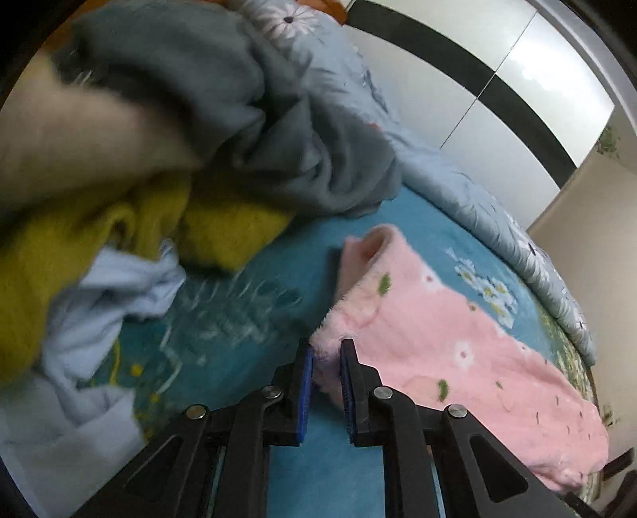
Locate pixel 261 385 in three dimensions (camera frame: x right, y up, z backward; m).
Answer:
(-0.034, -0.058, -0.123)

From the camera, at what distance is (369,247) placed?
0.658ft

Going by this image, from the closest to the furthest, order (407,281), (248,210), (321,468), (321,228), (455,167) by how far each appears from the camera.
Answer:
(321,468) < (248,210) < (407,281) < (321,228) < (455,167)

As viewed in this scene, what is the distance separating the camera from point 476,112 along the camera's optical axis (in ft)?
3.68

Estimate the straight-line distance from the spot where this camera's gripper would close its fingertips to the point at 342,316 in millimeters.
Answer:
19

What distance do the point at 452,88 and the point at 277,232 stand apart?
5.817 ft

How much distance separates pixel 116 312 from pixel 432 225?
0.46 metres

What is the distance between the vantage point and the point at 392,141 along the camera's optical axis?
45.1cm

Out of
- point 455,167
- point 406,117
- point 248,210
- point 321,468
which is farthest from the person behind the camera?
point 406,117

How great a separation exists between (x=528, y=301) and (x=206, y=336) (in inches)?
26.99

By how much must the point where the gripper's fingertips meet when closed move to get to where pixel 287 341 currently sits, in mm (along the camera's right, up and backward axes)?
(-22, -4, -19)

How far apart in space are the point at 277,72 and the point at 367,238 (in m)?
0.15

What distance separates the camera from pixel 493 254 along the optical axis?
51.2 cm

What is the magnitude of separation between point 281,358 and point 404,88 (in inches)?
69.58

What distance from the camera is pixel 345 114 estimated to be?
21.8 centimetres

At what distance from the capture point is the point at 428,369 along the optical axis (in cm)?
16.3

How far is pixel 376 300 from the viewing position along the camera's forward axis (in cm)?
15.3

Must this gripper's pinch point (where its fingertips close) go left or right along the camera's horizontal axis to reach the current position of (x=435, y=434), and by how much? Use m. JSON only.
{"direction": "right", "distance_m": 0.037}

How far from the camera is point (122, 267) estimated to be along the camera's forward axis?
0.277ft

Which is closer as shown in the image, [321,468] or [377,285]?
[321,468]

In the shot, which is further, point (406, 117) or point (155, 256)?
point (406, 117)

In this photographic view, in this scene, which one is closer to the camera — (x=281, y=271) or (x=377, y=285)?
(x=377, y=285)

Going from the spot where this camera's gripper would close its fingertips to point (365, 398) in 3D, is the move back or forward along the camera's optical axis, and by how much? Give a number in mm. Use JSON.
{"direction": "back", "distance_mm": 55}

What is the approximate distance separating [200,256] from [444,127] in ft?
5.87

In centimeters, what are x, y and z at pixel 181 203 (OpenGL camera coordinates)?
(-8.2, 4.5, -12.1)

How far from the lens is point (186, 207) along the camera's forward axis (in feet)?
0.44

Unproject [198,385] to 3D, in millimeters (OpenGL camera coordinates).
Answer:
(-65, -55, -107)
